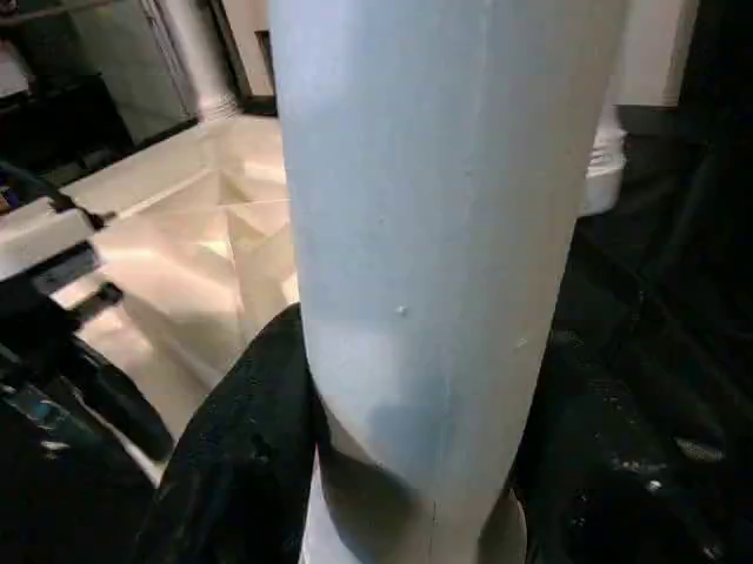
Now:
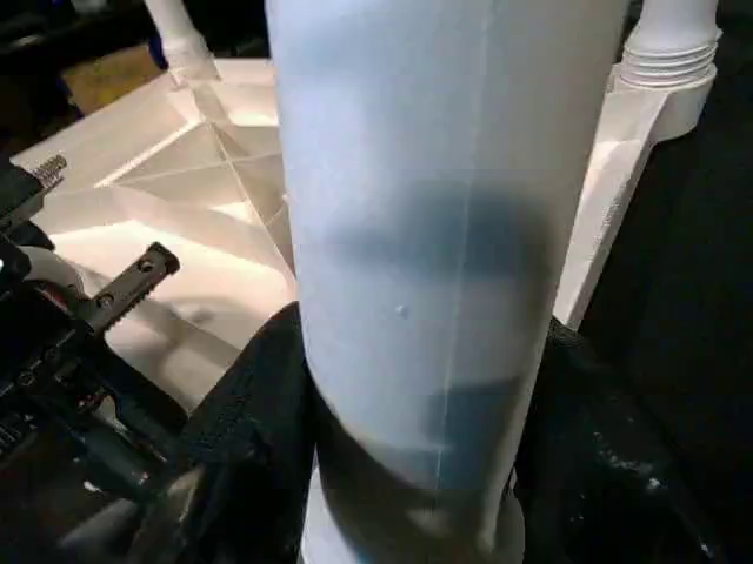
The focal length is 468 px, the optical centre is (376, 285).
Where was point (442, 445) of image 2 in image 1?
moved
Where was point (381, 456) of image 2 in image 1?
moved
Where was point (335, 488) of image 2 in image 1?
on the gripper
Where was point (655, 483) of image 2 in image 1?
on the gripper
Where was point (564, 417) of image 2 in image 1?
on the gripper
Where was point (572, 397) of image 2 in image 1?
on the gripper
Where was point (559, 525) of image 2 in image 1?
on the gripper
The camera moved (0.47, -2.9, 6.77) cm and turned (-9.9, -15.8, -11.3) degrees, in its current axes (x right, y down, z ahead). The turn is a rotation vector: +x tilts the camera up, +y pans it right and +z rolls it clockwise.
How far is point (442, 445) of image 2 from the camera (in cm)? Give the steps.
In image 1: it moved, so can't triangulate
Depth by eye ≈ 7.5 cm
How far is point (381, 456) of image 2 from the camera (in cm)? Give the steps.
In image 1: it moved, so can't triangulate
Depth by eye ≈ 7.8 cm
